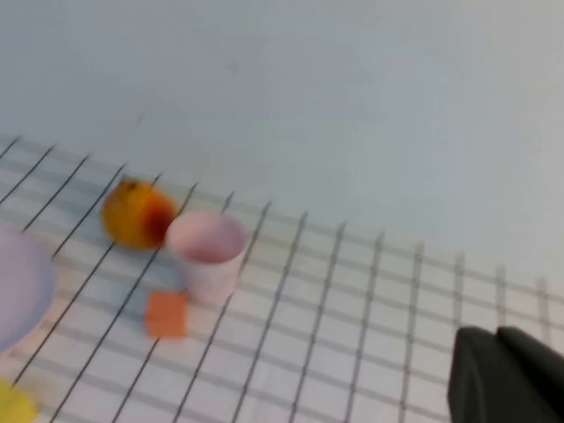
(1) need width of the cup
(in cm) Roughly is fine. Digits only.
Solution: 8
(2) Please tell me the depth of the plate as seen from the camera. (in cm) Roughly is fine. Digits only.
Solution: 56
